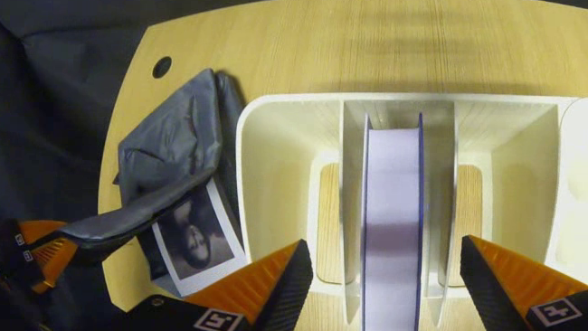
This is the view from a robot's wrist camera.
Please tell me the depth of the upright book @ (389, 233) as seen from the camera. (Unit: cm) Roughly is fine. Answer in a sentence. It's 12 cm away.
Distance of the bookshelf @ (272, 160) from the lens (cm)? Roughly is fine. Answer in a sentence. The depth is 30 cm.
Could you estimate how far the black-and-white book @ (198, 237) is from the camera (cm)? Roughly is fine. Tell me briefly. Around 41 cm.
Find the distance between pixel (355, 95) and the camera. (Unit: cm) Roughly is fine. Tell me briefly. Roughly 19 cm from the viewpoint.
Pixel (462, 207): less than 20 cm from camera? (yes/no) no
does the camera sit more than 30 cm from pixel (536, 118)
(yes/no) no
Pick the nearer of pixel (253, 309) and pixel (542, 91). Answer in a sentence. Pixel (253, 309) is in front.
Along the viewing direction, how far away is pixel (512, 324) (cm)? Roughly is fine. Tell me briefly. 6 cm.
